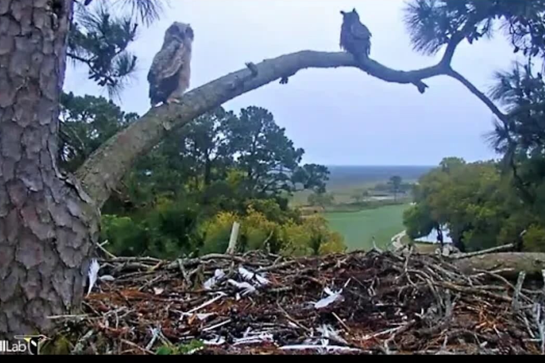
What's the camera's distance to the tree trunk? 12.9 feet
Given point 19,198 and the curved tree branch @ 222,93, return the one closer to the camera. point 19,198
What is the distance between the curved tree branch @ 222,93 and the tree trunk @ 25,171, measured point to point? 4.6 feet
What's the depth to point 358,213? 16.1 feet
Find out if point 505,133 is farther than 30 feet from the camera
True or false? false
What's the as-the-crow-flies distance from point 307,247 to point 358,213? 2.0 feet
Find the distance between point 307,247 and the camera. 17.8 feet
